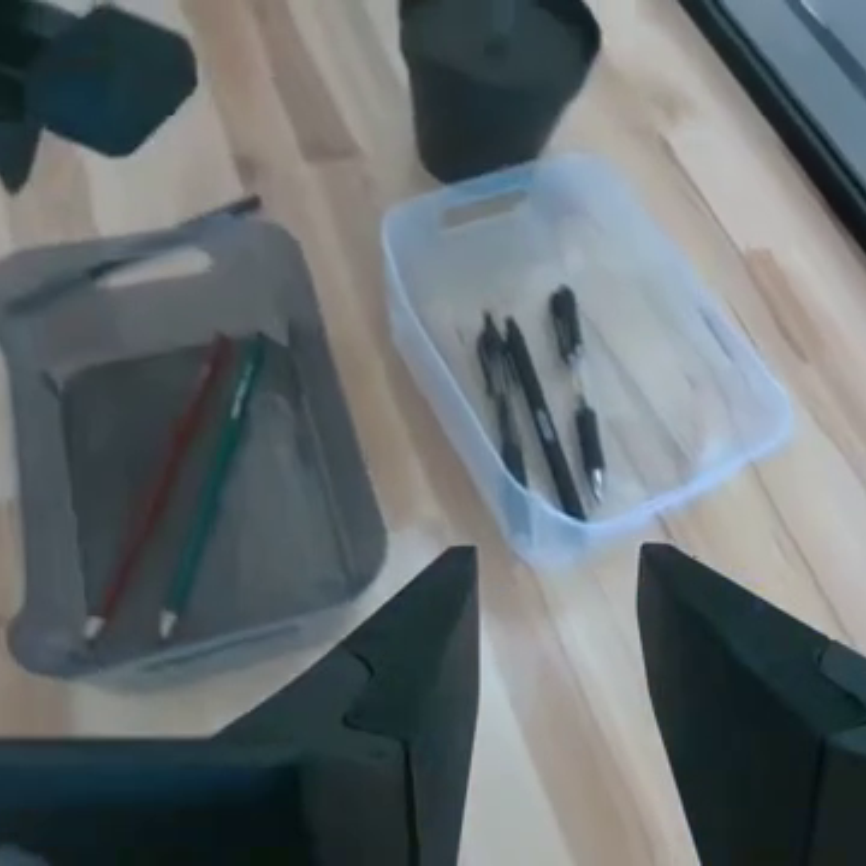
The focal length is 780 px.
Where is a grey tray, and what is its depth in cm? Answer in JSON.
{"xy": [104, 345], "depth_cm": 40.8}
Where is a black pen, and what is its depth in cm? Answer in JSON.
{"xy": [525, 374], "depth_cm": 44.3}
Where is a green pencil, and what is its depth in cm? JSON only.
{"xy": [227, 446], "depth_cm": 39.7}
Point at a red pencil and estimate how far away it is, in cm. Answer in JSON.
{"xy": [222, 350], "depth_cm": 42.5}
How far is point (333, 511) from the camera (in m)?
0.393
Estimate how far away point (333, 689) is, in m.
0.066
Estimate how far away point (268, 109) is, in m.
0.524
